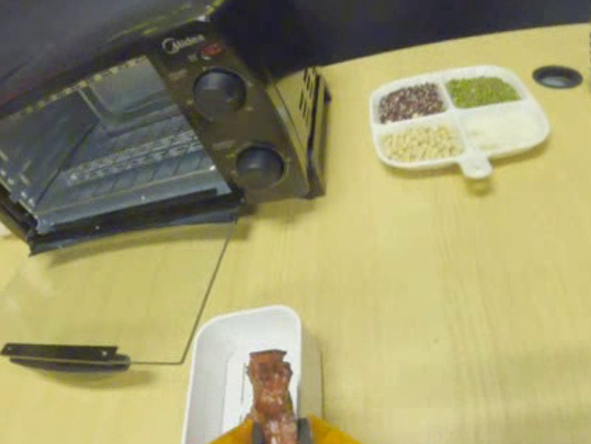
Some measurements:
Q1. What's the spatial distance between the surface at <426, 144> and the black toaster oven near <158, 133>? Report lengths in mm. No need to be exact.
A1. Approx. 305 millimeters

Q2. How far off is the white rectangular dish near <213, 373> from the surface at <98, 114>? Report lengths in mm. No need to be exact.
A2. Approx. 492 millimeters

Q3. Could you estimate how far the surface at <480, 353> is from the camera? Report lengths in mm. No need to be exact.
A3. Approx. 250 millimeters

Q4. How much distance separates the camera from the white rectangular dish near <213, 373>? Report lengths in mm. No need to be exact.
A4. Approx. 267 millimeters

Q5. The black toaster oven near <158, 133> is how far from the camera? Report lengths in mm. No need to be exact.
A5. Approx. 512 millimeters

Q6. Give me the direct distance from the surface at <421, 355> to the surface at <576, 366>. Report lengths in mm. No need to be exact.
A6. Approx. 99 millimeters

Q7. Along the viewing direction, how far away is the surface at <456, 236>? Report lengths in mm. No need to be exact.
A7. Approx. 324 millimeters

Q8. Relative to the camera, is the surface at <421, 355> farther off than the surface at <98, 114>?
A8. Nope

